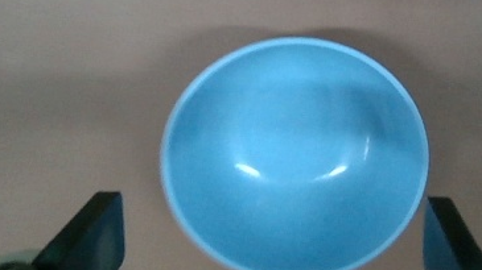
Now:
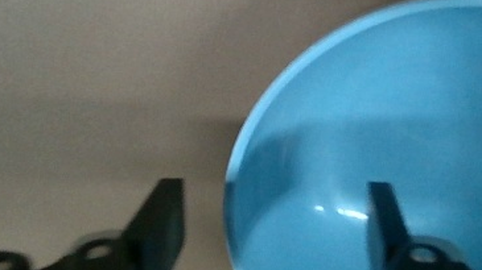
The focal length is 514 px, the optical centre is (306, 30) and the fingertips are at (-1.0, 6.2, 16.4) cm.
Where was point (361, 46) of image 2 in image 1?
[253, 61]
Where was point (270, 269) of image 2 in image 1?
[188, 194]
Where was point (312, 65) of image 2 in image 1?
[220, 70]
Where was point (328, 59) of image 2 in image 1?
[232, 68]
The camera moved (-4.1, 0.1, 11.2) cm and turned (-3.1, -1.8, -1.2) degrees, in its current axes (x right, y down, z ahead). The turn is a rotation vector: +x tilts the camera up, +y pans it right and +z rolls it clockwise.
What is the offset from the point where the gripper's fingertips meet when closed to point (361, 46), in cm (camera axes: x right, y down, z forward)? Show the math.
Match in image 1: (253, 61)
Lens distortion: small
Corrected for the turn = (253, 61) rotated by (3.1, 1.8, 1.2) degrees = (269, 32)
Shift in x = 269 - 361 = -92 px
Pixels from centre = 269 - 306 = -37 px
Depth = (focal length × move right - pixels from centre × move ahead) / shift = (514 × (-4.1) - (-37) × 11.2) / (-92) = (-2107.4 - (-414.4)) / (-92) = -1693 / (-92) = 18.4 cm
Right of the camera = (x - centre x) × depth / focal length = (361 - 306) × 18.4 / 514 = 2.0 cm
Down from the camera = (y - centre y) × depth / focal length = (46 - 30) × 18.4 / 514 = 0.6 cm
Offset = (right, down, depth) - fingertips = (2.0, 0.6, 18.4) - (-1.0, 6.2, 16.4) = (3.0, -5.6, 2.0) cm
Would closing now pinch that exact spot? no
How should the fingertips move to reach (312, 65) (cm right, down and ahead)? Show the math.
Match in image 1: (220, 70)
Lens distortion: small
Corrected for the turn = (220, 70) rotated by (3.1, 1.8, 1.2) degrees = (236, 40)
Shift in x = 236 - 312 = -76 px
Pixels from centre = 236 - 306 = -70 px
Depth = (focal length × move right - pixels from centre × move ahead) / shift = (514 × (-4.1) - (-70) × 11.2) / (-76) = (-2107.4 - (-784)) / (-76) = -1323.4 / (-76) = 17.4 cm
Right of the camera = (x - centre x) × depth / focal length = (312 - 306) × 17.4 / 514 = 0.2 cm
Down from the camera = (y - centre y) × depth / focal length = (65 - 30) × 17.4 / 514 = 1.2 cm
Offset = (right, down, depth) - fingertips = (0.2, 1.2, 17.4) - (-1.0, 6.2, 16.4) = (1.2, -5.0, 1.0) cm
Would closing now pinch that exact spot? no
